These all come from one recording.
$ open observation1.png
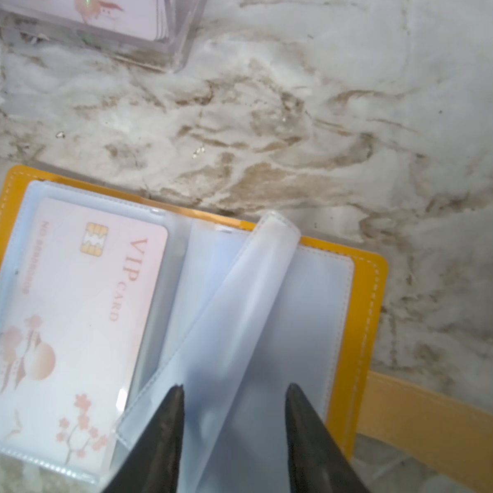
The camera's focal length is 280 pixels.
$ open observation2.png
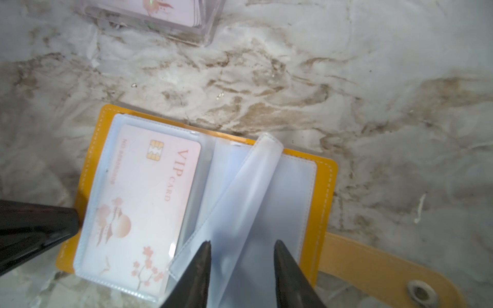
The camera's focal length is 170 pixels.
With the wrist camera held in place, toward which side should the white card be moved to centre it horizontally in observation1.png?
right
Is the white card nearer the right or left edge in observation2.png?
left
